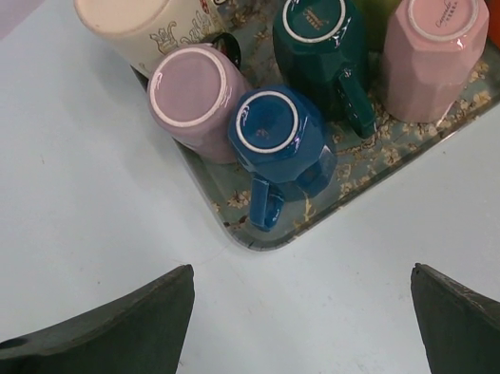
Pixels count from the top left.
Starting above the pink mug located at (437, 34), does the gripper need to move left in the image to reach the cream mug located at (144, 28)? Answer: Yes.
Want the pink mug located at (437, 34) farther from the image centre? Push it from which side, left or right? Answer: Left.
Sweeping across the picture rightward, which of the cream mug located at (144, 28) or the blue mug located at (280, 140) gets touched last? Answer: The blue mug.
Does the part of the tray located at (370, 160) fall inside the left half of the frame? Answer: No.
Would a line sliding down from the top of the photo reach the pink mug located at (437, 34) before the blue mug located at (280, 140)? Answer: Yes.
